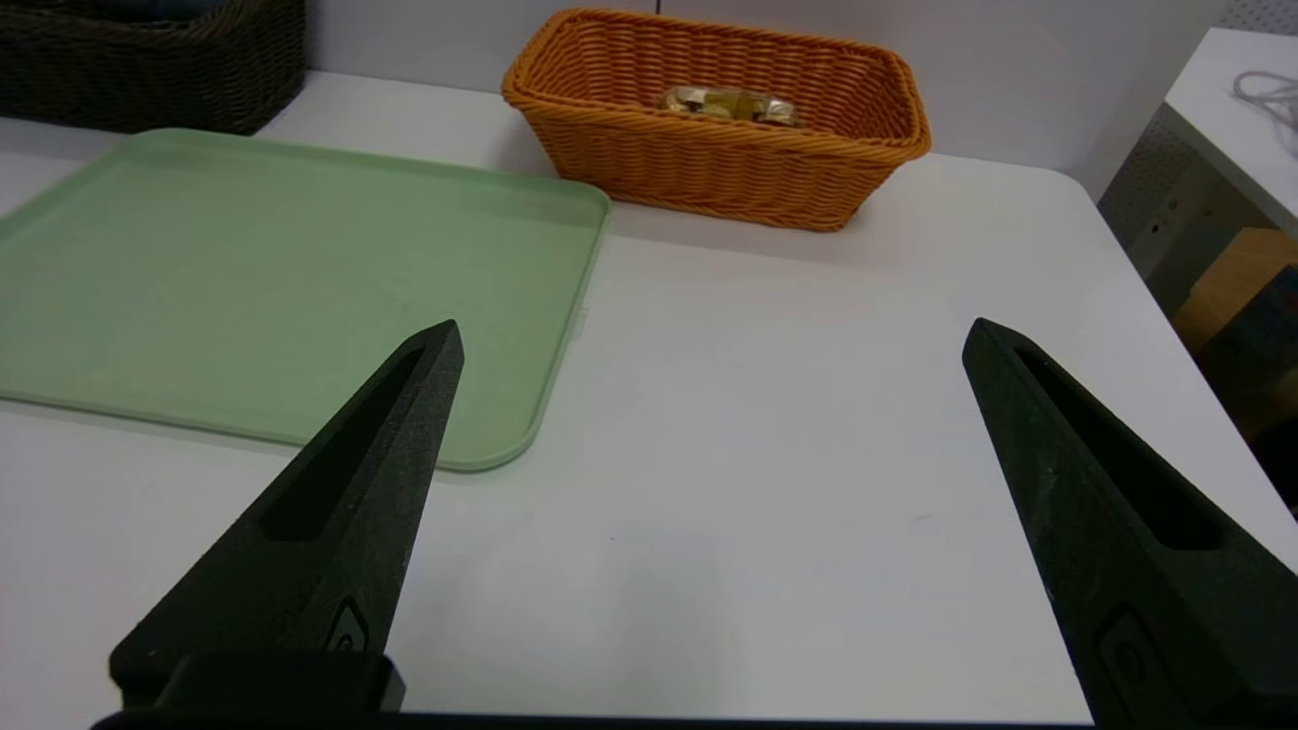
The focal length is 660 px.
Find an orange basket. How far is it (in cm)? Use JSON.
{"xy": [777, 175], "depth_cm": 45.4}
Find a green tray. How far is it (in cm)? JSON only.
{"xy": [227, 267], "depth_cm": 41.6}
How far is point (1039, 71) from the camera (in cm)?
54.8
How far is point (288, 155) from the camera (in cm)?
51.0
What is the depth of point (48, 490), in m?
0.30
